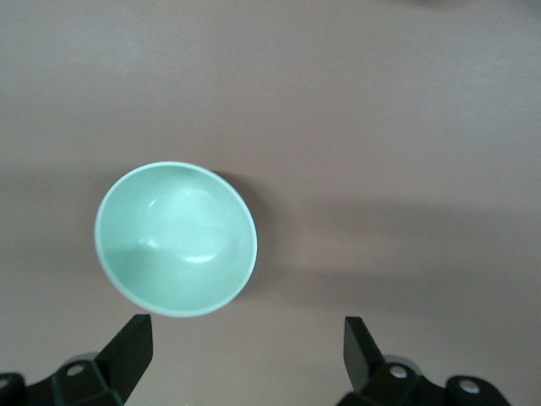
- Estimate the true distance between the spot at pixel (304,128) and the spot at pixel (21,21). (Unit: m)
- 0.263 metres or so.
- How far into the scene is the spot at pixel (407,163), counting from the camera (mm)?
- 299 millimetres, roughly.
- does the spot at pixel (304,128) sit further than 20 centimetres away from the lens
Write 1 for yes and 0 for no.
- 1
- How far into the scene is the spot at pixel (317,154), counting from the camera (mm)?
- The camera is 300 millimetres from the spot at pixel (317,154).
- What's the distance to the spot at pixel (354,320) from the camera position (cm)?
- 14.1 centimetres.
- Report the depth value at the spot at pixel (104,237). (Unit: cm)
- It's roughly 27.9 centimetres from the lens.
